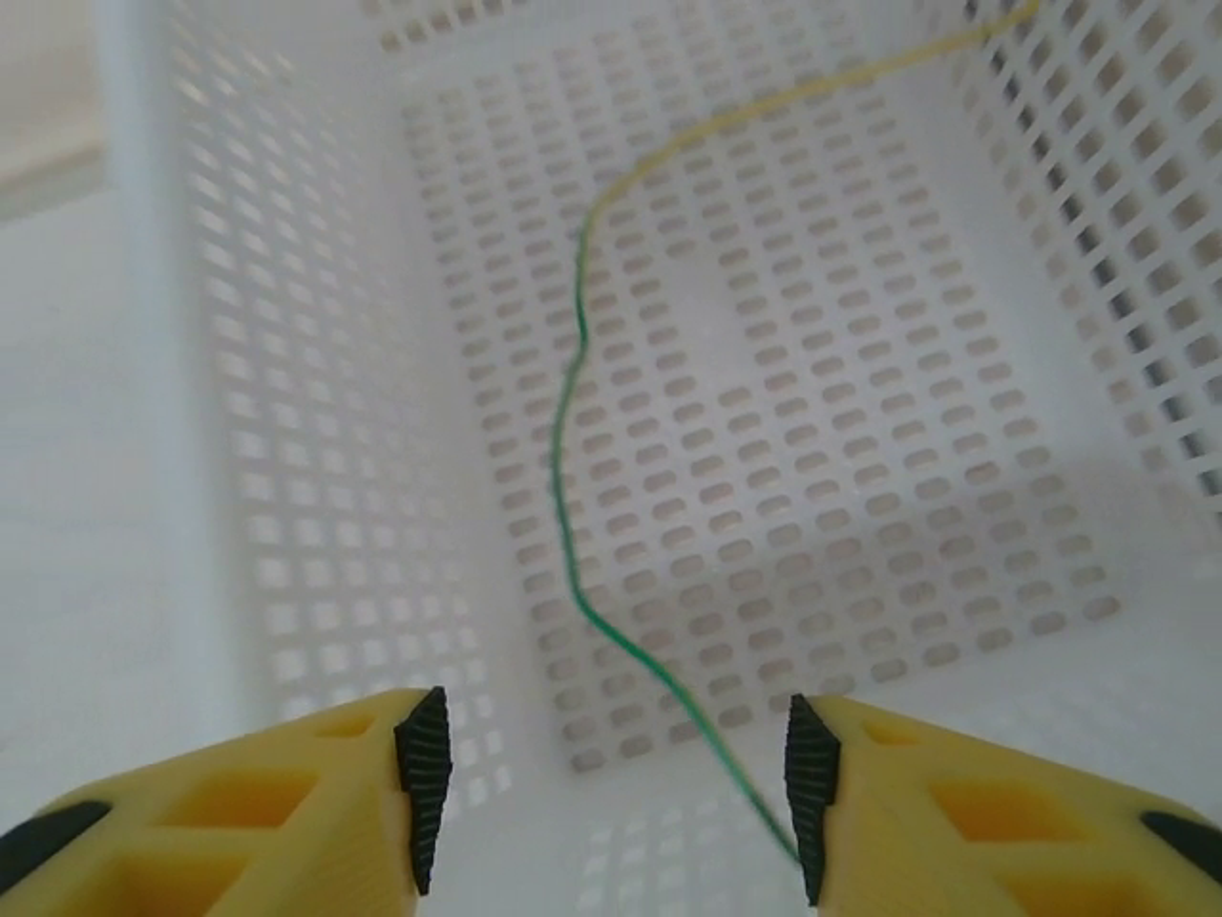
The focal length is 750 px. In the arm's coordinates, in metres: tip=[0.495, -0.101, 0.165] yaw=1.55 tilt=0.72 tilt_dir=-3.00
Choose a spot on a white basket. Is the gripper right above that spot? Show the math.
White basket: at (892, 447)
Spot straight below the gripper: (679, 678)
Gap right in the picture ≈ 0.069 m
Gap up in the picture ≈ 0.070 m
Picture right, in the arm's axes = (cos(yaw), sin(yaw)) = (cos(1.55), sin(1.55)) = (0.021, 1.000)
Picture up, in the arm's axes = (-sin(yaw), cos(yaw)) = (-1.000, 0.021)
Move = gap right × picture right + gap up × picture up = 0.069 × (0.021, 1.000) + 0.070 × (-1.000, 0.021) = (-0.069, 0.070) m
Target = tip + move = (0.495, -0.101) + (-0.069, 0.070) = (0.426, -0.031) m
Distance to move = √((-0.069)² + 0.070²) = 0.098 m
Lined up (within 0.02 m)? 0.098 ≥ 0.02, so no
